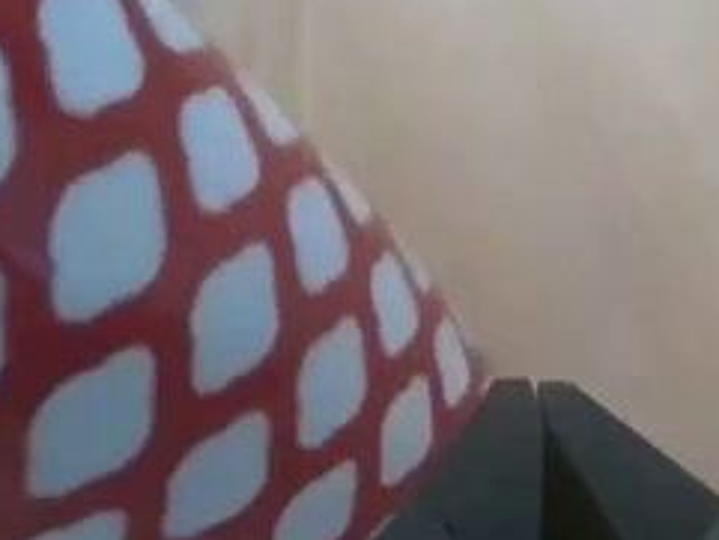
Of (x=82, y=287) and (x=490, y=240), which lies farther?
(x=490, y=240)

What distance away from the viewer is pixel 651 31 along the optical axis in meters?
0.168

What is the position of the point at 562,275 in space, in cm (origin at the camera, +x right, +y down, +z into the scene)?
(3.3, 0.1, 15.5)

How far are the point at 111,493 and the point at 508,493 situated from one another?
0.122 feet

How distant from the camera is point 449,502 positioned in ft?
0.253

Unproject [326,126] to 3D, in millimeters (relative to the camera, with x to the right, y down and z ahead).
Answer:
(-7, -33, 227)

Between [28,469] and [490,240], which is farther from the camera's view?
[490,240]

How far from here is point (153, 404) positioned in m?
0.091

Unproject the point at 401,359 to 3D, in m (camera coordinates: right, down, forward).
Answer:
(0.005, 0.011, 0.117)

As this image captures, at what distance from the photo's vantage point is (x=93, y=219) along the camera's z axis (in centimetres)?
8.6

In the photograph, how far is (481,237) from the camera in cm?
17.2

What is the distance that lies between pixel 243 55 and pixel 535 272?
0.144 metres

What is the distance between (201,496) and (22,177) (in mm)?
36

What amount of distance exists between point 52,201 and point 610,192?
0.099 m

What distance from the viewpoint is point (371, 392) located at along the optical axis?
111 millimetres

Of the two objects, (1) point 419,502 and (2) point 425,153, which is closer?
(1) point 419,502

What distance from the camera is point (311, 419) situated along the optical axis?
0.104 metres

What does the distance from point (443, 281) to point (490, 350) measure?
2.0 cm

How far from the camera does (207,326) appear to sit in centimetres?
9.4

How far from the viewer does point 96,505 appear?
9.1 centimetres

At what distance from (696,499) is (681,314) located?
2.45 inches
